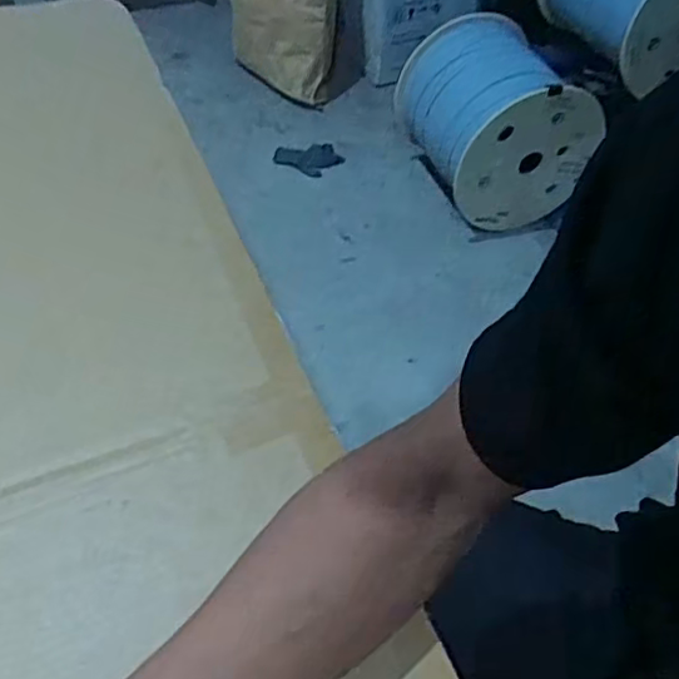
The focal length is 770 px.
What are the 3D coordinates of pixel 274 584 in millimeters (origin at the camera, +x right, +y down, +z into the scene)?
(-31, 116, 365)

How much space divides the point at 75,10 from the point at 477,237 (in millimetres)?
1022

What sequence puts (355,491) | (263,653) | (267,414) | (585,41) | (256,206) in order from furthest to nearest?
(585,41), (256,206), (267,414), (355,491), (263,653)

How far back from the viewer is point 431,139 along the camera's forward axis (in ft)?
5.788

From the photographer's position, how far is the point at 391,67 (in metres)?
2.064

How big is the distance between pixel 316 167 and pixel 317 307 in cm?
45.5

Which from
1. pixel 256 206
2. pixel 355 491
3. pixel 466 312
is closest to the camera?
pixel 355 491

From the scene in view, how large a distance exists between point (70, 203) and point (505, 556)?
0.464 m

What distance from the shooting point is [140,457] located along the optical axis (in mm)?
498

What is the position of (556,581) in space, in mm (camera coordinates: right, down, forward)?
(149, 167, 530)

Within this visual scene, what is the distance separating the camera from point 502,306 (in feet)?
5.135

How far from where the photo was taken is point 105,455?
0.502 metres

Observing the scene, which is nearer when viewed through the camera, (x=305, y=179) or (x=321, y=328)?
(x=321, y=328)

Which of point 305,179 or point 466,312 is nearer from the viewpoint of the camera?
point 466,312

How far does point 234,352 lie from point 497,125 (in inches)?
44.51

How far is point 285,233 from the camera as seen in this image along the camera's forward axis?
170.0 centimetres

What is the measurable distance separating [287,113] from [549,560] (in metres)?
1.669

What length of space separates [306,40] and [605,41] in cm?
78.6

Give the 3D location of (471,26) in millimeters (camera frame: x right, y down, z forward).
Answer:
(295, -697, 1714)

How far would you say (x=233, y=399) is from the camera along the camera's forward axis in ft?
1.714

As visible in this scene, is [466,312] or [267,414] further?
[466,312]

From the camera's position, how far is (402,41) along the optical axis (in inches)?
81.30

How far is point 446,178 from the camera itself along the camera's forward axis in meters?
1.723
